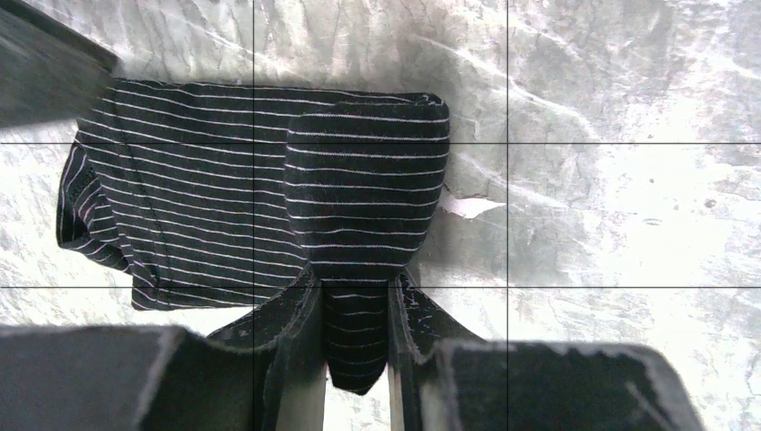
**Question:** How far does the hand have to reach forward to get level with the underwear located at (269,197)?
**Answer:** Approximately 1.9 centimetres.

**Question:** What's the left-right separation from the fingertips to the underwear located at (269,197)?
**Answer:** Close to 3.6 centimetres to the left.

